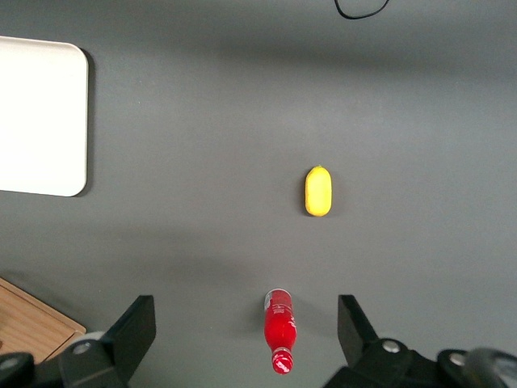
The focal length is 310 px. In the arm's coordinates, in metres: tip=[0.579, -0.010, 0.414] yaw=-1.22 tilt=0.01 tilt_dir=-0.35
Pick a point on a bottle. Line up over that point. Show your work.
Bottle: pixel (279, 326)
Spot straight below the gripper: (257, 194)
Error right in the image ≈ 0.030 m
Error up in the image ≈ -0.194 m
Image right, in the arm's axes = (cos(yaw), sin(yaw)) = (cos(-1.22), sin(-1.22)) = (0.344, -0.939)
Image up, in the arm's axes = (-sin(yaw), cos(yaw)) = (0.939, 0.344)
Move = error right × image right + error up × image up = 0.030 × (0.344, -0.939) + (-0.194) × (0.939, 0.344) = (-0.172, -0.095) m
New position = tip + move = (0.579, -0.010) + (-0.172, -0.095) = (0.407, -0.105) m
Length of the move = √((-0.172)² + (-0.095)²) = 0.196 m
Lined up already (within 0.02 m)? 0.196 ≥ 0.02, so no
